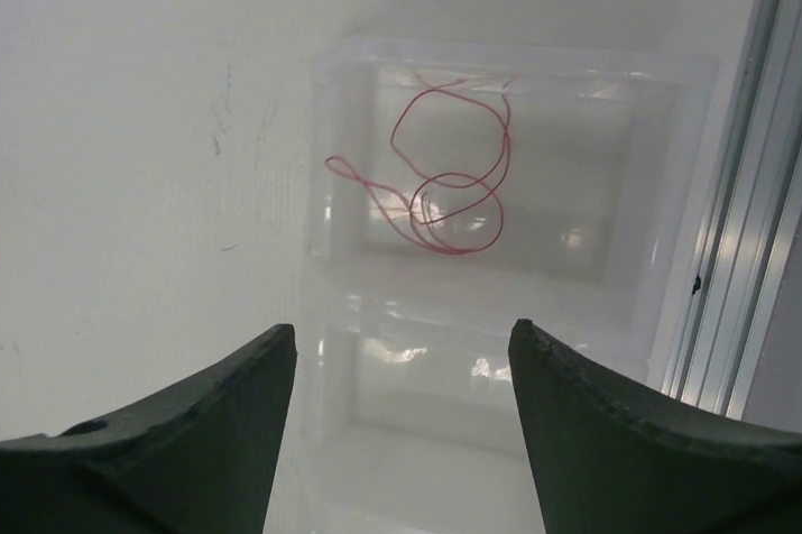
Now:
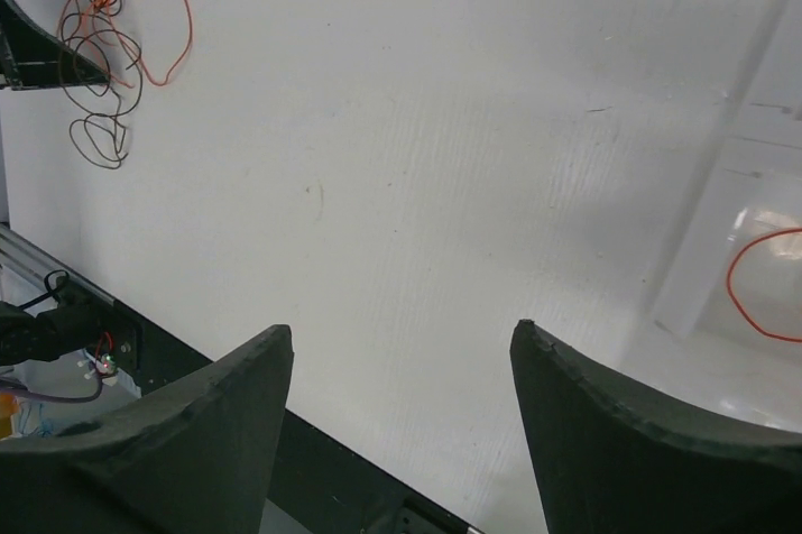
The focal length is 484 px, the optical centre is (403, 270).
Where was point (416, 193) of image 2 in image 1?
[102, 337]
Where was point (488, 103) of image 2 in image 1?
[138, 250]
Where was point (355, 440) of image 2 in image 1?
out of view
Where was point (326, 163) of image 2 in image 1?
[11, 319]
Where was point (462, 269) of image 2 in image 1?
hidden
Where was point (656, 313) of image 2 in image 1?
[319, 415]
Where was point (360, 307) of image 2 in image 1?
hidden
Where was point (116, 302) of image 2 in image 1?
out of view
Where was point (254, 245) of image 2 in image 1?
out of view
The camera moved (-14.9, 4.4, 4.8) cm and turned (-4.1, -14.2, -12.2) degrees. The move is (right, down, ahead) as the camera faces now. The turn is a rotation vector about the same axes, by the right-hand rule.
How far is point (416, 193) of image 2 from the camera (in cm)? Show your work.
In image 1: (102, 337)
Lens distortion: small
Corrected for the turn = (102, 337) rotated by (4.1, 14.2, 12.2) degrees = (246, 251)
Shift in x = 246 - 416 = -170 px
Pixels from centre = 246 - 403 = -157 px
Depth = (focal length * move right - pixels from centre * move ahead) / shift = (484 * (-14.9) - (-157) * 4.8) / (-170) = (-7211.6 - (-753.6)) / (-170) = -6458 / (-170) = 38.0 cm
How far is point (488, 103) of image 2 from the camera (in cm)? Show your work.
In image 1: (138, 250)
Lens distortion: small
Corrected for the turn = (138, 250) rotated by (4.1, 14.2, 12.2) degrees = (288, 180)
Shift in x = 288 - 488 = -200 px
Pixels from centre = 288 - 403 = -115 px
Depth = (focal length * move right - pixels from centre * move ahead) / shift = (484 * (-14.9) - (-115) * 4.8) / (-200) = (-7211.6 - (-552)) / (-200) = -6659.6 / (-200) = 33.3 cm
